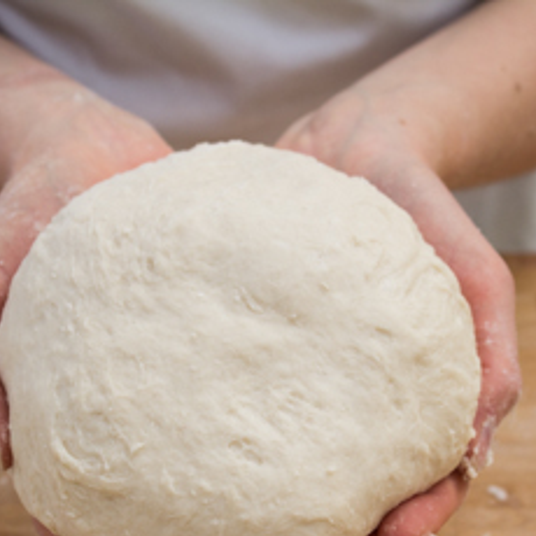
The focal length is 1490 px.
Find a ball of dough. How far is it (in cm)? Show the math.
Position in the image: (234, 371)
Opposite edges: (15, 422), (467, 311)
Size in the image = √((467 - 15)² + (422 - 311)²) = 465 px
True size ≈ 19.5 cm
Depth = focal length × true size / size in the image = 1490 × 19.5 / 465 = 62.5 cm
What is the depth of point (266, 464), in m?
0.601
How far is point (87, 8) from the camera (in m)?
0.838
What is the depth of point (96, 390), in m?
0.616
